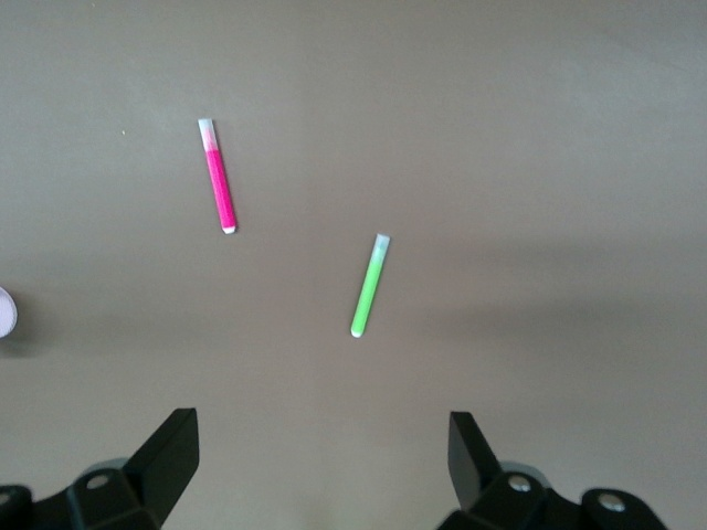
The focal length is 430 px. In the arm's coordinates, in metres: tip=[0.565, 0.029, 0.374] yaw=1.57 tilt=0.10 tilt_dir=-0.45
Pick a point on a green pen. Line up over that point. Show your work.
Green pen: pixel (381, 240)
Spot straight below the gripper: (357, 252)
Error right in the image: about 0.029 m
Error up in the image: about 0.016 m
Image right, in the arm's axes = (cos(yaw), sin(yaw)) = (cos(1.57), sin(1.57)) = (0.001, 1.000)
Image up, in the arm's axes = (-sin(yaw), cos(yaw)) = (-1.000, 0.001)
Move = error right * image right + error up * image up = 0.029 * (0.001, 1.000) + 0.016 * (-1.000, 0.001) = (-0.016, 0.029) m
Goal = tip + move = (0.565, 0.029) + (-0.016, 0.029) = (0.549, 0.058) m
Length of the move = sqrt((-0.016)^2 + 0.029^2) = 0.033 m
Lined up before the move (within 0.02 m)? 0.033 >= 0.02, so no
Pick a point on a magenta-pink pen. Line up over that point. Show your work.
Magenta-pink pen: pixel (229, 223)
Spot straight below the gripper: (357, 252)
Error right in the image: about -0.154 m
Error up in the image: about 0.037 m
Image right, in the arm's axes = (cos(yaw), sin(yaw)) = (cos(1.57), sin(1.57)) = (0.001, 1.000)
Image up, in the arm's axes = (-sin(yaw), cos(yaw)) = (-1.000, 0.001)
Move = error right * image right + error up * image up = -0.154 * (0.001, 1.000) + 0.037 * (-1.000, 0.001) = (-0.037, -0.154) m
Goal = tip + move = (0.565, 0.029) + (-0.037, -0.154) = (0.528, -0.125) m
Length of the move = sqrt((-0.037)^2 + (-0.154)^2) = 0.158 m
Lined up before the move (within 0.02 m)? 0.158 >= 0.02, so no
